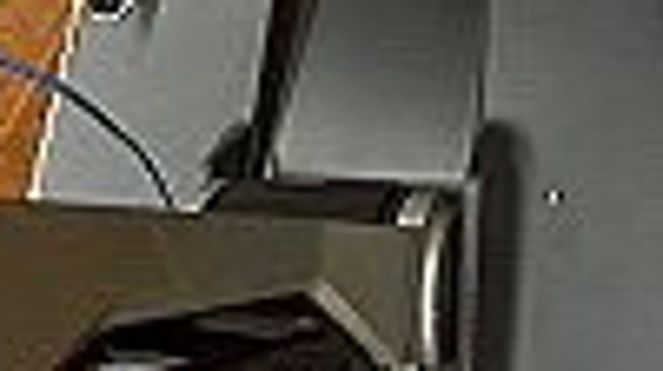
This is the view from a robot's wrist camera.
What's the length of the vector from the point at (56, 115) to the point at (43, 288)?
a: 236.4 cm b: 49.0 cm c: 139.9 cm d: 82.8 cm
b
What's the distance from my viewpoint to the point at (513, 168)?
a: 169.4 cm b: 39.8 cm c: 64.5 cm d: 104.6 cm
b
Work out how far the point at (56, 115) is from the camera's viewpoint.
a: 35.7 cm b: 59.7 cm c: 99.9 cm d: 21.4 cm
b
Which is further into the scene, the point at (354, 281) or the point at (520, 69)?
a: the point at (354, 281) b: the point at (520, 69)
b
Which is the more distant of the point at (43, 288) and the point at (467, 274)?
a: the point at (467, 274) b: the point at (43, 288)
a
Guess how far the point at (646, 168) is from the lens.
a: 9.4 cm b: 37.1 cm c: 18.6 cm d: 73.7 cm
b
